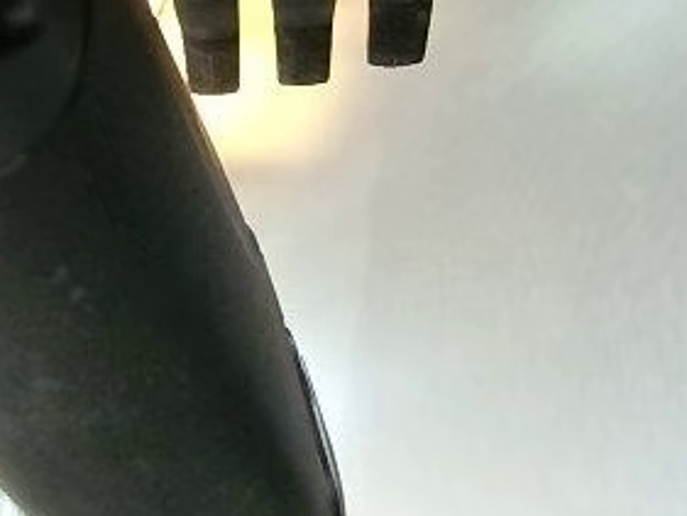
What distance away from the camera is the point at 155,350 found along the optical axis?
73mm

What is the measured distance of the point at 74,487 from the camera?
80 mm

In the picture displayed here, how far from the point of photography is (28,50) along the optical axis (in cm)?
5.3

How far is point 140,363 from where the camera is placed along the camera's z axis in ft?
0.239

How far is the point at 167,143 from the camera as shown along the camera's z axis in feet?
0.218

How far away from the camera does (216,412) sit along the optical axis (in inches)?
3.21

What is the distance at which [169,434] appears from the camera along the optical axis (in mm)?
80

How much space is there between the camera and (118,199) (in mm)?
63
